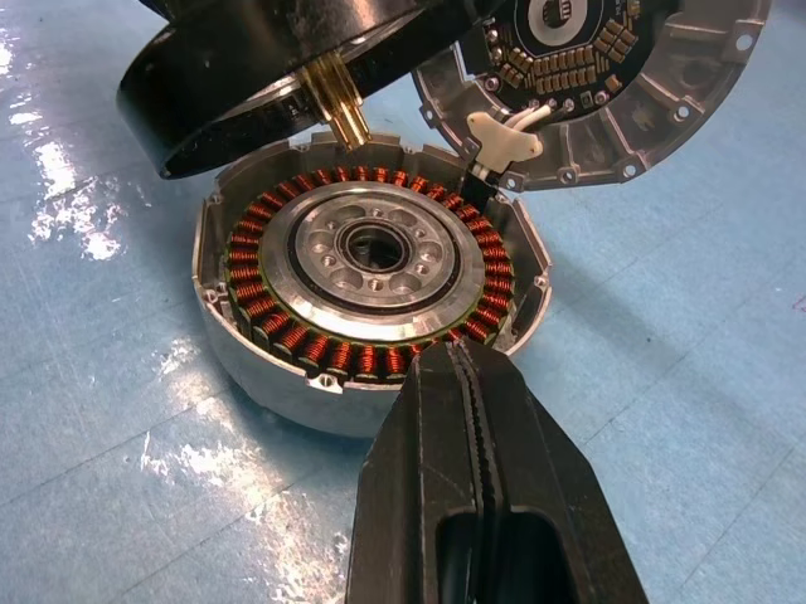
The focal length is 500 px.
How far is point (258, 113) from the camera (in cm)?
15.4
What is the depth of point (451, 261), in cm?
13.0
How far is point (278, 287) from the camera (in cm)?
12.2
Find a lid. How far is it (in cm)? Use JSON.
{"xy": [631, 74], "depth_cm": 12.2}
